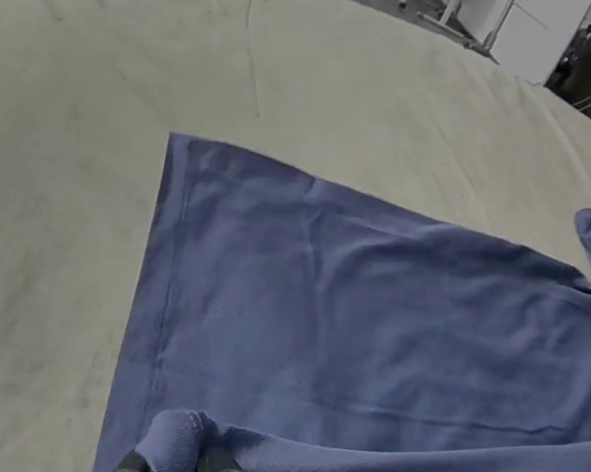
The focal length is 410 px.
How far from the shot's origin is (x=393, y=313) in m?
0.23

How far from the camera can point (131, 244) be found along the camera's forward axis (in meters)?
0.20

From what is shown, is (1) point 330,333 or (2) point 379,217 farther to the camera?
(2) point 379,217

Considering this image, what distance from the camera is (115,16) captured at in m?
0.39

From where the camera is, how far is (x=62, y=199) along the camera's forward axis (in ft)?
0.66

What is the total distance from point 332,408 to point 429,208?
0.20m

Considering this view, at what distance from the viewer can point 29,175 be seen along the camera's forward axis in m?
0.20

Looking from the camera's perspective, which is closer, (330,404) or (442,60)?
(330,404)

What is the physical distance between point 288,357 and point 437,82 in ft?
1.70

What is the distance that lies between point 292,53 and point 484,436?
1.345 feet

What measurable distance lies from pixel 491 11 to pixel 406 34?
3.24 m

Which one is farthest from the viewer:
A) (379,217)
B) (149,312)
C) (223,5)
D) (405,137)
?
(223,5)

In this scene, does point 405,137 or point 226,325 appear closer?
point 226,325

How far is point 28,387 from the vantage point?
0.13 meters

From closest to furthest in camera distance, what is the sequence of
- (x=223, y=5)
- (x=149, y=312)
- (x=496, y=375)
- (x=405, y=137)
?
(x=149, y=312), (x=496, y=375), (x=405, y=137), (x=223, y=5)

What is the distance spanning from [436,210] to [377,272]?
119mm

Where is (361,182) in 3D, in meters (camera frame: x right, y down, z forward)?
(0.051, -0.040, 0.313)

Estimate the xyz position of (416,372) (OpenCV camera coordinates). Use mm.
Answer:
(66, 69, 207)

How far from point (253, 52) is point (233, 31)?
0.188ft

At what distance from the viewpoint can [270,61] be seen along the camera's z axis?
0.41 meters

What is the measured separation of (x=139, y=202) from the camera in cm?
21.9

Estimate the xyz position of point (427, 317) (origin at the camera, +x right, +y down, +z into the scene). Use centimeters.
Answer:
(7.9, 4.5, 23.5)

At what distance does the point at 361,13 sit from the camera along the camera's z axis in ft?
2.33
